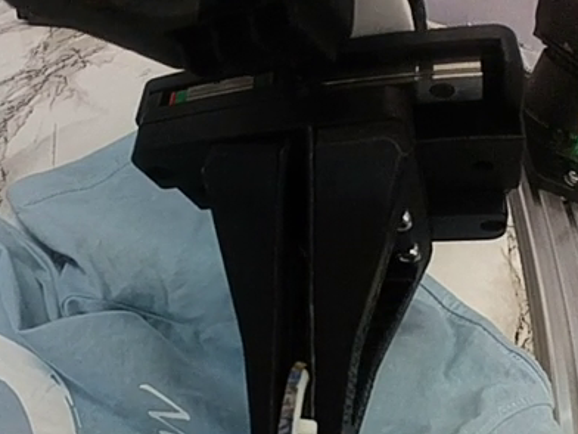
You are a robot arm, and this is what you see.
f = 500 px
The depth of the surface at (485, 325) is 21.1cm.
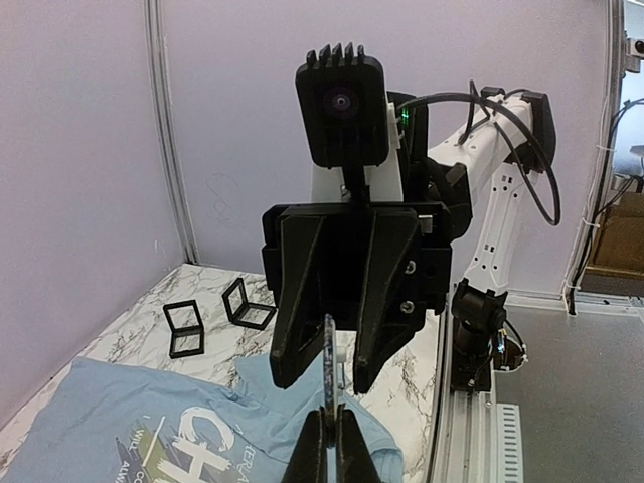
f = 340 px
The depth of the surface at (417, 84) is 58.5cm.
